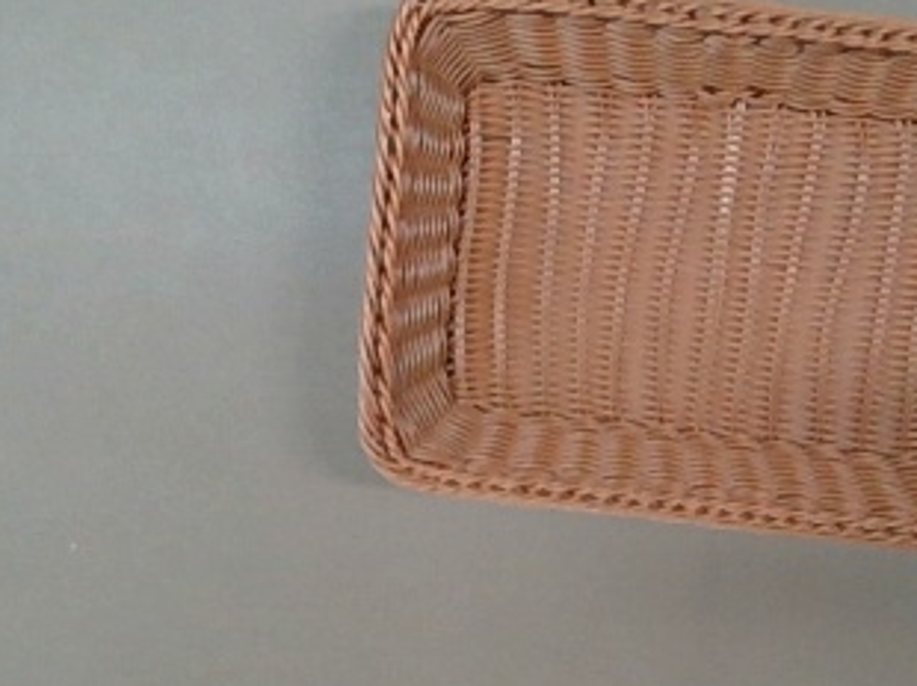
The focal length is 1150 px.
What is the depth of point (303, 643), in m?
0.64
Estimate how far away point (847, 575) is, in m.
0.63
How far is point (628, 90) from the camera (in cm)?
59.1
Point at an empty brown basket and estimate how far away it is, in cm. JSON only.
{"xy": [732, 258], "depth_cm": 60.3}
